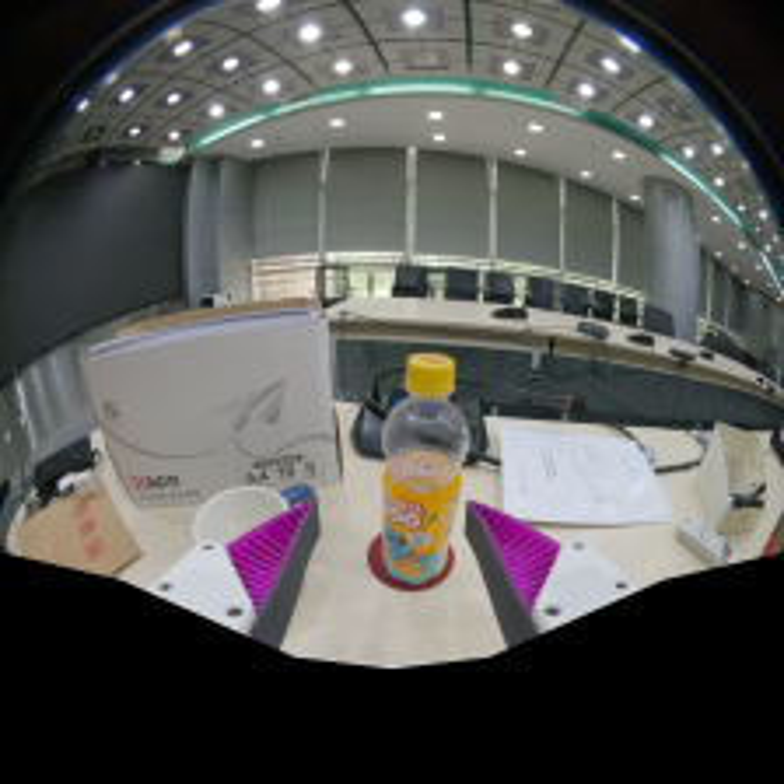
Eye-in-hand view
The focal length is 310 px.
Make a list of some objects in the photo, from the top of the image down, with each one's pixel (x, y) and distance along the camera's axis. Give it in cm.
1. black office chair: [411, 281], 436.5 cm
2. black office chair: [460, 285], 438.0 cm
3. black office chair: [498, 288], 458.8 cm
4. black office chair: [540, 292], 449.2 cm
5. black office chair: [575, 299], 456.8 cm
6. black office chair: [600, 299], 467.7 cm
7. black office chair: [628, 309], 468.8 cm
8. white cardboard box: [190, 411], 27.1 cm
9. plastic bottle: [425, 442], 18.6 cm
10. white paper document: [547, 477], 37.7 cm
11. white mug: [229, 512], 25.1 cm

